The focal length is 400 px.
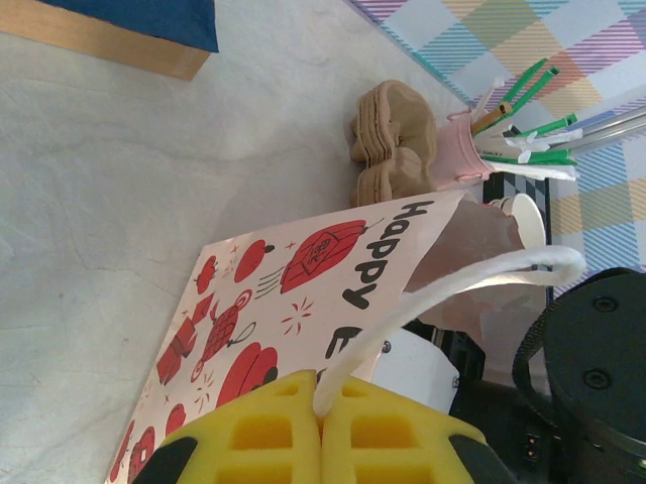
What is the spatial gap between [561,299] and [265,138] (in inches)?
15.08

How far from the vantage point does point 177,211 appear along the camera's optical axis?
1.233ft

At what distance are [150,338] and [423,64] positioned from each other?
2.181ft

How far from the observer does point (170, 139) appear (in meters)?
0.385

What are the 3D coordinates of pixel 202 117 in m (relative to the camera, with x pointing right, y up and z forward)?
(-0.119, 0.131, 0.410)

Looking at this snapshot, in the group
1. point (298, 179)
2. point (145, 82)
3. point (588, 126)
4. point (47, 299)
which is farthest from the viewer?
point (588, 126)

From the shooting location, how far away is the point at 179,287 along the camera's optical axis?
1.194ft

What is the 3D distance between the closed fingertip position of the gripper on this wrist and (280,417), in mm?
24

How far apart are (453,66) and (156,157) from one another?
0.595 m

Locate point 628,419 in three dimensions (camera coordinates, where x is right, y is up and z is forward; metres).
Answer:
(0.076, -0.043, 0.096)

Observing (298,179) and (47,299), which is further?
(298,179)

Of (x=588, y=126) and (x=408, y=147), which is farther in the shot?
(x=588, y=126)

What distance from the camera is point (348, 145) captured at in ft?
1.771

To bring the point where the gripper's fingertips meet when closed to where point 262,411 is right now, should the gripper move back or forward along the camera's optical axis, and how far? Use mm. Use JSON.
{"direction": "back", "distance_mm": 22}

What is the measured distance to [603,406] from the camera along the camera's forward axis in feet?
0.328

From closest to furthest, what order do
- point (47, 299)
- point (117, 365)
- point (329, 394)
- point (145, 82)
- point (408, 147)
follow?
point (329, 394) → point (47, 299) → point (117, 365) → point (145, 82) → point (408, 147)

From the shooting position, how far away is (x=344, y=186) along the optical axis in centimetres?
52.1

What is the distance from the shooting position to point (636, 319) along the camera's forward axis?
113 millimetres

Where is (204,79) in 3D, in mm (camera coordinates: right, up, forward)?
(-120, 175, 421)

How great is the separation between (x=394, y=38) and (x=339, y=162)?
12.45 inches

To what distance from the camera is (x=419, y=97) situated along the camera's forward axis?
0.522 m

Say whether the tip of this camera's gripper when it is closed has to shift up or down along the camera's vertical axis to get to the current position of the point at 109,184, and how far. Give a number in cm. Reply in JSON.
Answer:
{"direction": "up", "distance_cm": 8.7}

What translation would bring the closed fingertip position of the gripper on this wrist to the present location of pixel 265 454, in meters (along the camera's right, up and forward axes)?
(-0.008, 0.004, -0.034)

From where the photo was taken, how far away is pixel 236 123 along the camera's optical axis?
17.16 inches

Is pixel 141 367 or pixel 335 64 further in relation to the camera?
pixel 335 64

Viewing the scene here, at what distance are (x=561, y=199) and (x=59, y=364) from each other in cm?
96.4

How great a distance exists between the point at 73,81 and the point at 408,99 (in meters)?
0.374
